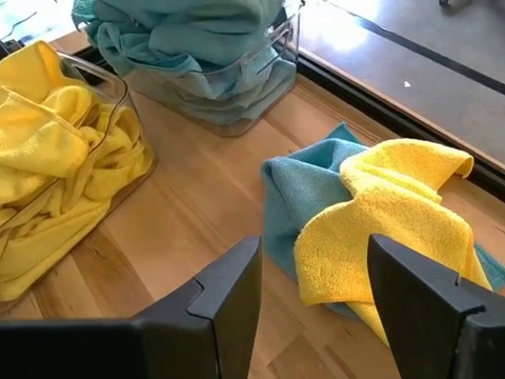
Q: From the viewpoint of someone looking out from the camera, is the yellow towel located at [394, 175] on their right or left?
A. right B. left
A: A
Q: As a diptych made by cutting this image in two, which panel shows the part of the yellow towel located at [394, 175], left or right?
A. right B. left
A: A
